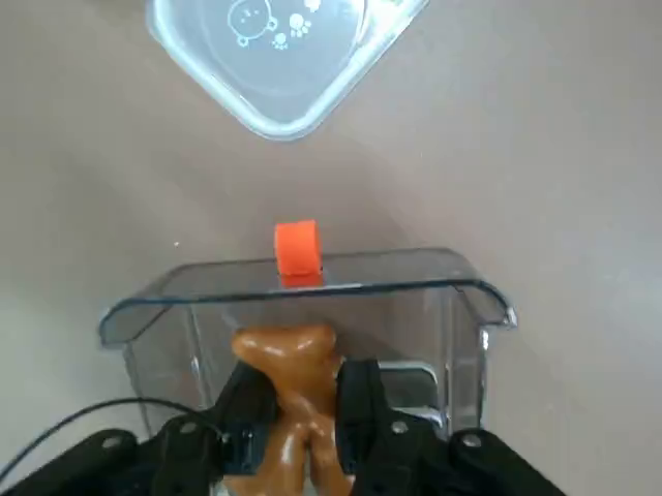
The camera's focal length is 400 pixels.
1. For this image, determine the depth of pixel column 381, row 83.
Roughly 22.9 cm.
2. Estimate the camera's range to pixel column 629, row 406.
I'd say 28.7 cm.
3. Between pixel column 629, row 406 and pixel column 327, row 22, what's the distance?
Looks like 33.0 cm.
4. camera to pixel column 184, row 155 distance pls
Approximately 25.1 cm.
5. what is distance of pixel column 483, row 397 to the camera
Roughly 29.2 cm.
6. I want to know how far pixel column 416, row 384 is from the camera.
About 26.8 cm from the camera.
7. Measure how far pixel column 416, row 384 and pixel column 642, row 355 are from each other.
That's roughly 15.9 cm.
